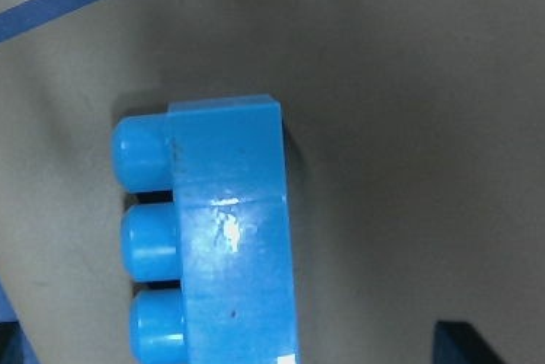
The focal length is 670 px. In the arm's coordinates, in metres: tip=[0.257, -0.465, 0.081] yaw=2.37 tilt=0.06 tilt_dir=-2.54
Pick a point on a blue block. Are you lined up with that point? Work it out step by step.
Blue block: at (215, 240)
Spot straight below the gripper: (217, 256)
Offset right in the picture ≈ -0.001 m
Offset up in the picture ≈ 0.005 m
Picture right, in the arm's axes = (cos(yaw), sin(yaw)) = (cos(2.37), sin(2.37)) = (-0.717, 0.697)
Picture up, in the arm's axes = (-sin(yaw), cos(yaw)) = (-0.697, -0.717)
Move = offset right × picture right + offset up × picture up = -0.001 × (-0.717, 0.697) + 0.005 × (-0.697, -0.717) = (-0.003, -0.004) m
New position = tip + move = (0.257, -0.465) + (-0.003, -0.004) = (0.254, -0.469) m
Distance to move = √((-0.003)² + (-0.004)²) = 0.005 m
Lined up (within 0.02 m)? 0.005 < 0.02, so yes
